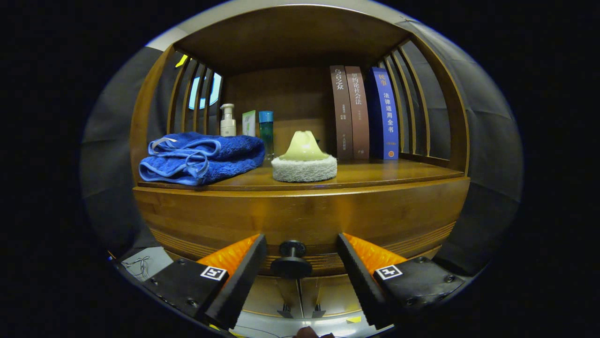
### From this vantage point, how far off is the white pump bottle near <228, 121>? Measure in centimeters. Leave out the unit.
34.3

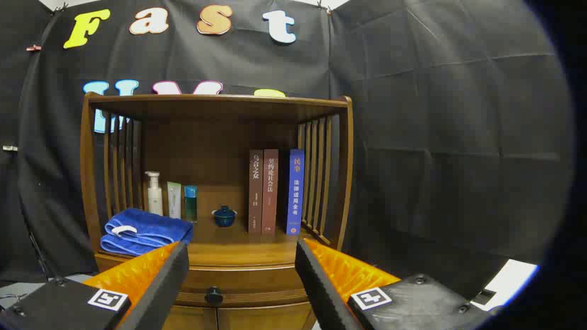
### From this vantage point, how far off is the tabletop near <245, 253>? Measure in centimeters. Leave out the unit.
48.3

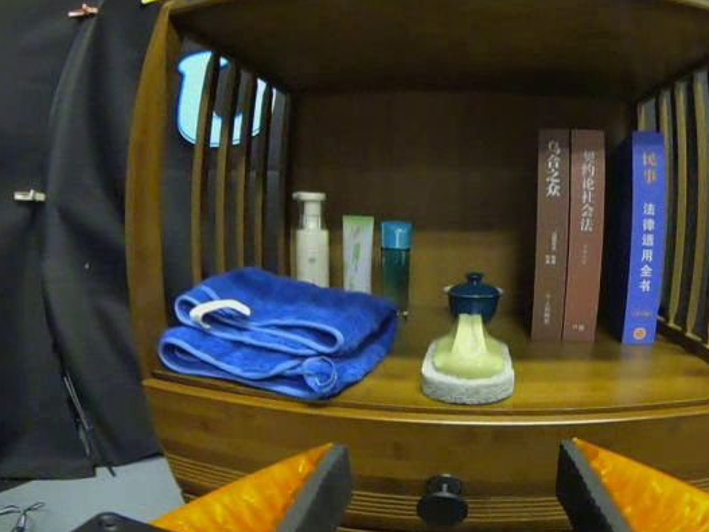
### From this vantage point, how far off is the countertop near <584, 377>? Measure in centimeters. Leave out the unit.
32.4

